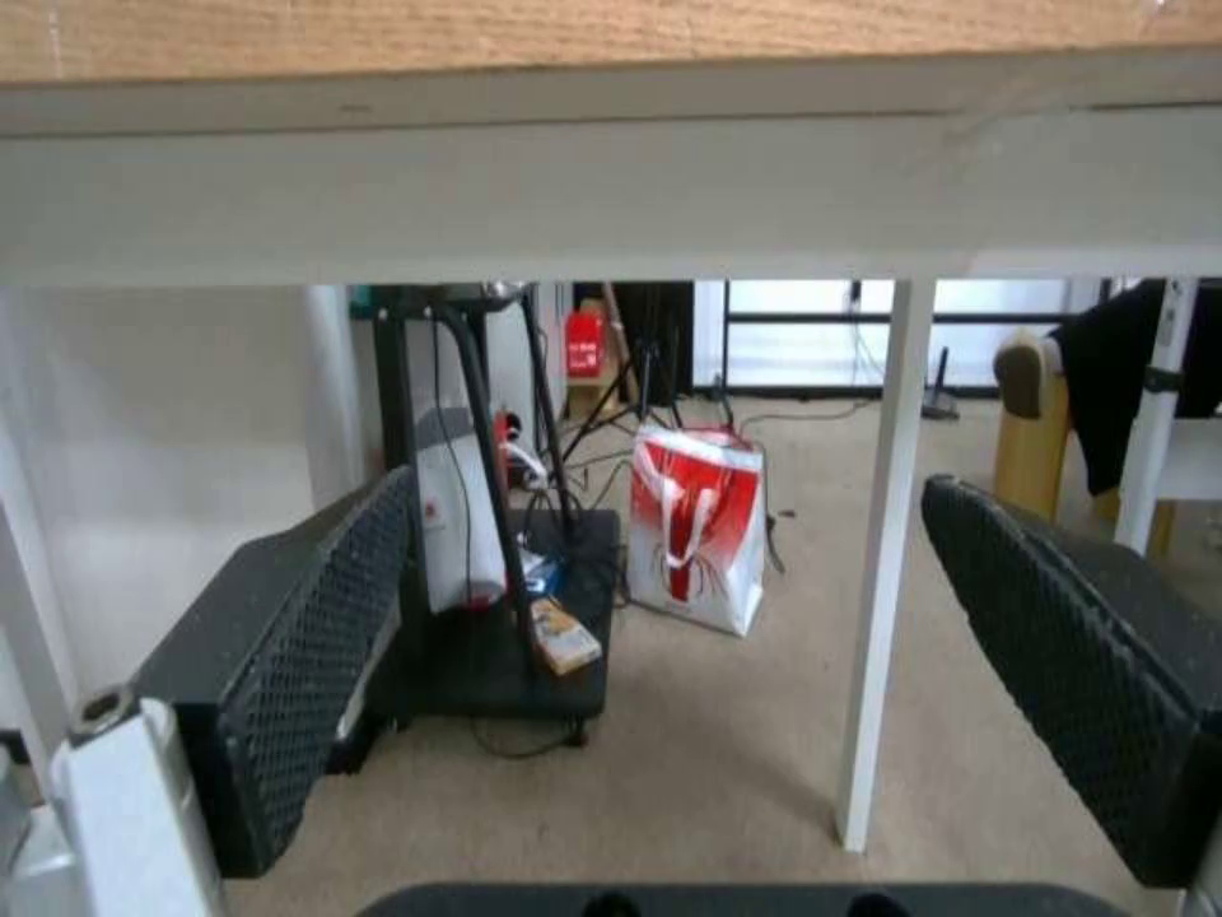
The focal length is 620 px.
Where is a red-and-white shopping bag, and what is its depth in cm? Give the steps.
Pixel: (698, 536)
Edges: (631, 527), (765, 534)
Size in the image = √((765 − 631)² + (534 − 527)²) = 134 px
Physical size ≈ 30.1 cm
Depth = focal length × physical size / size in the image = 620 × 30.1 / 134 = 139.3 cm
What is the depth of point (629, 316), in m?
2.86
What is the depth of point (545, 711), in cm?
106.0
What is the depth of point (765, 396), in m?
3.00
